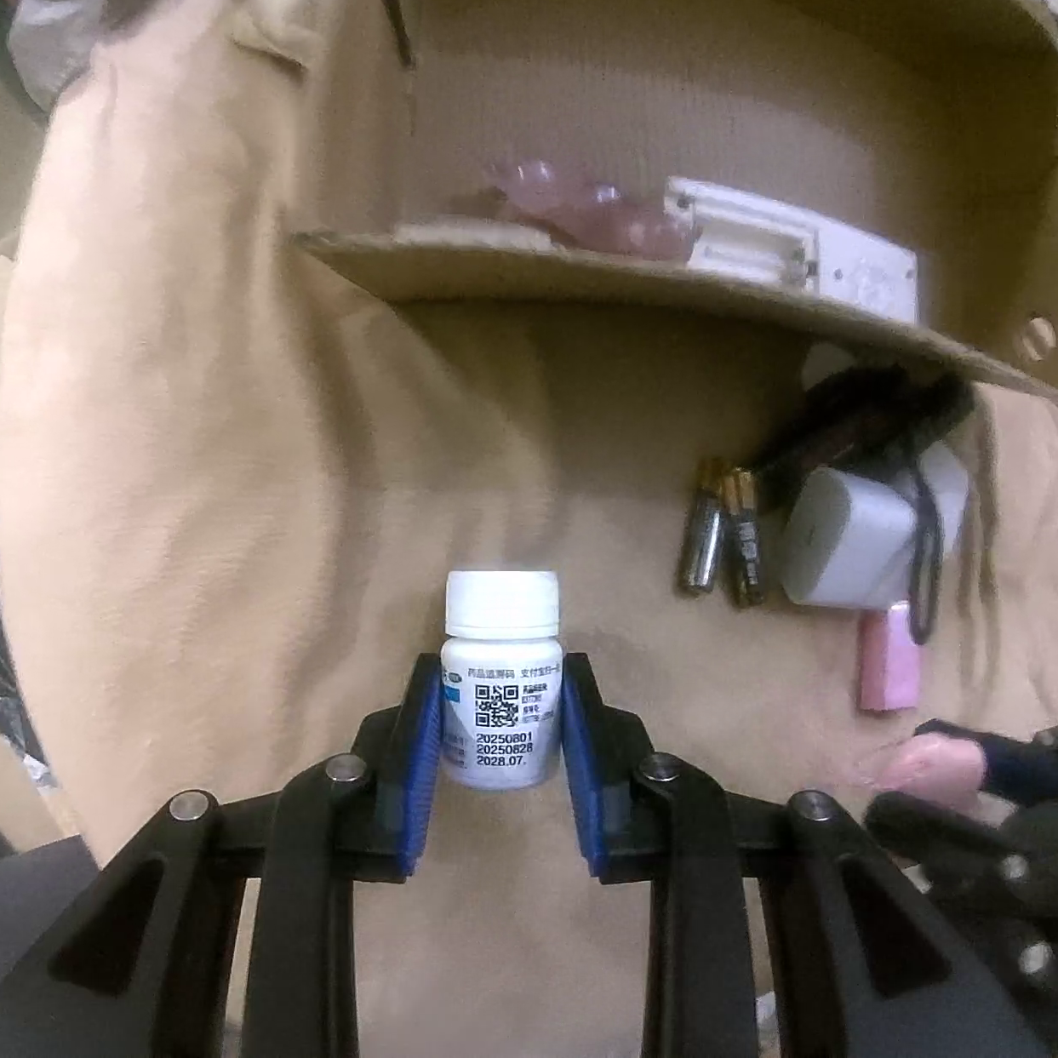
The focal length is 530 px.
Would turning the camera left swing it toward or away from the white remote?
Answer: Away from
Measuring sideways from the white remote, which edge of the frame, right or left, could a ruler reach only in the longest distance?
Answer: Left
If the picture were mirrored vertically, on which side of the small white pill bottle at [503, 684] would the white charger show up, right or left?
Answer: Right
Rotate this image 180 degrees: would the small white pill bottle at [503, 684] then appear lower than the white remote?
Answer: No
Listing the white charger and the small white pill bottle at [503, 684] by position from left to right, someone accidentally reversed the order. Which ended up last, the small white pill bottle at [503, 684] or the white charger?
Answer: The small white pill bottle
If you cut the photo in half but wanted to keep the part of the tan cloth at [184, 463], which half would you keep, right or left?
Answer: Left
